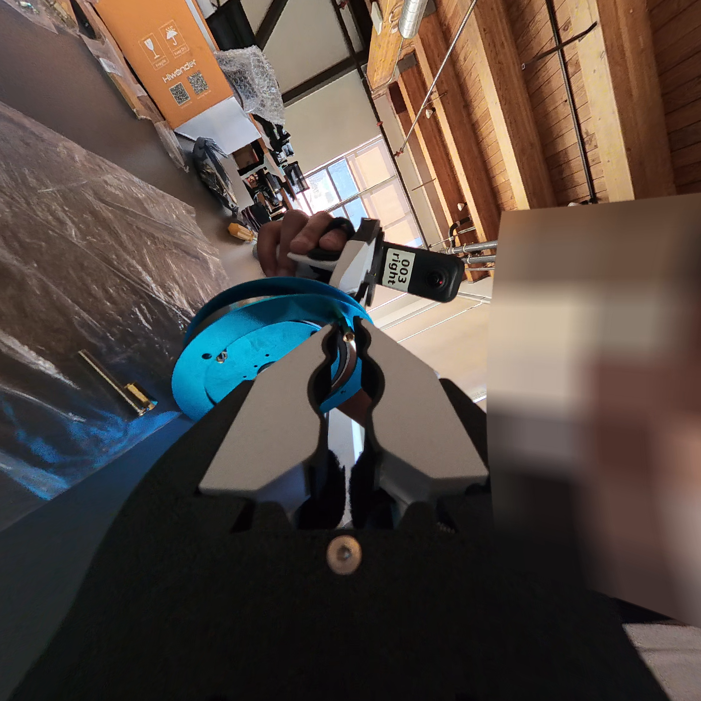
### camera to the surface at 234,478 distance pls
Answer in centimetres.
roughly 6.6 cm

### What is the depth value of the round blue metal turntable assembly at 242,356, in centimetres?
roughly 15.6 cm

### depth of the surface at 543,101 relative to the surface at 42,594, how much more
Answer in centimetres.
roughly 288.5 cm

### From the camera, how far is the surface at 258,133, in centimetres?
roughly 58.9 cm

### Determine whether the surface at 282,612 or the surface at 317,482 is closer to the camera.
the surface at 282,612

